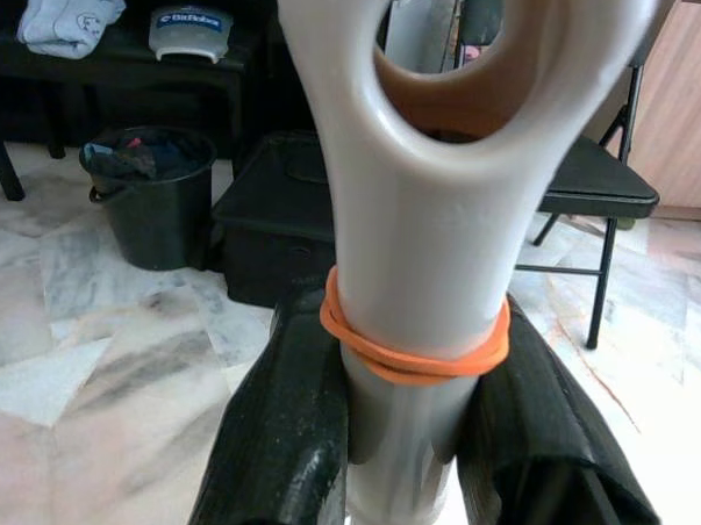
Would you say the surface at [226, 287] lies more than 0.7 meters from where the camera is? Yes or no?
yes
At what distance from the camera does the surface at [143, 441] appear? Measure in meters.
I'd estimate 0.859 meters.
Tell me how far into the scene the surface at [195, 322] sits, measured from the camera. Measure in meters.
1.078 meters or so.
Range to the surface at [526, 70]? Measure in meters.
That's 0.070 meters.
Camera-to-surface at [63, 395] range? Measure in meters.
About 0.912 meters.
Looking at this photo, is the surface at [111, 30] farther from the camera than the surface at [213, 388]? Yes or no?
yes
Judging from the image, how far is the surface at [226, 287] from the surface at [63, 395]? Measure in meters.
roughly 0.406 meters
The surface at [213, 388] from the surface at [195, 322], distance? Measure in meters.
Roughly 0.189 meters.
